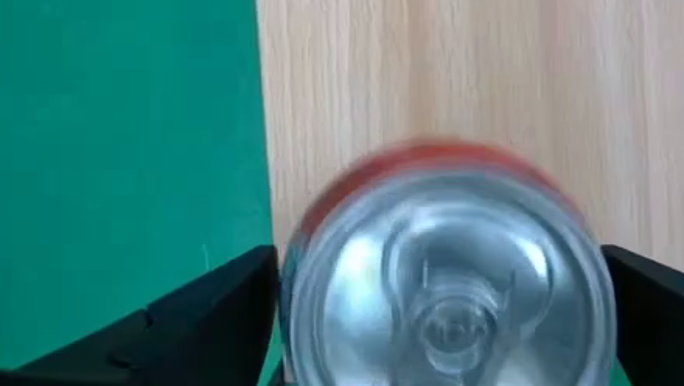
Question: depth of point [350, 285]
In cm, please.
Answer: It's 10 cm away.

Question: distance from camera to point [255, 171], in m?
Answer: About 0.26 m from the camera.

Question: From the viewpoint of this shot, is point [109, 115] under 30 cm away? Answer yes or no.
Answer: Yes

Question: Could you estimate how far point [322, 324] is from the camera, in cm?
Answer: Maybe 10 cm.

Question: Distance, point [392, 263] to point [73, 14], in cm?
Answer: roughly 23 cm

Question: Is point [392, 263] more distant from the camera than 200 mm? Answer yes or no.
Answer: No

